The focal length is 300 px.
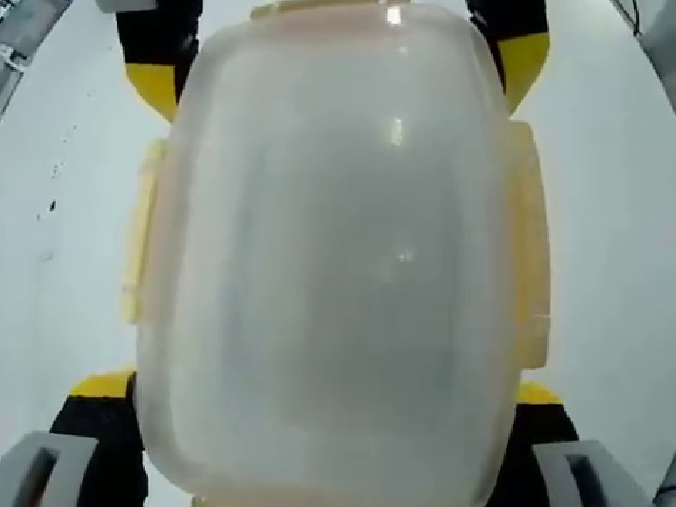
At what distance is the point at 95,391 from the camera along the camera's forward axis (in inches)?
2.49

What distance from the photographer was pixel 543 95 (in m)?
0.135

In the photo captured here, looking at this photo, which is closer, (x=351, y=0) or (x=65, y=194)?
(x=351, y=0)

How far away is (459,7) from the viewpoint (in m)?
0.154

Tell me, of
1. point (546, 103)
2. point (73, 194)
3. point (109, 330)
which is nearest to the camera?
point (546, 103)

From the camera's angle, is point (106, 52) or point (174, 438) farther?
point (106, 52)

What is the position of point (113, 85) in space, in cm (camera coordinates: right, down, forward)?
(-22.0, -16.5, 20.4)

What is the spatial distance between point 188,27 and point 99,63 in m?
0.326

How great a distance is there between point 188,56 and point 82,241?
193mm

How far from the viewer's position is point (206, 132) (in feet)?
0.269

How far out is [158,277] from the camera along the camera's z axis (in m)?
0.076

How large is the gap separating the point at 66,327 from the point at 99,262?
0.076m

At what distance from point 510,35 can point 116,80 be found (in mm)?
324

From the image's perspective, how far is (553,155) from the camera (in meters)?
0.130

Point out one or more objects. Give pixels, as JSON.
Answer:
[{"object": "clear container", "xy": [331, 271]}, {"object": "white desk", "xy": [37, 228]}]

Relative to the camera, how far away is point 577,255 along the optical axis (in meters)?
0.121

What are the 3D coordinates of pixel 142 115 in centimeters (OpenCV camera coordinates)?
(-15.3, -10.7, 18.4)

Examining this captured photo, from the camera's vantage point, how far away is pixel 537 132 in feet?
0.438
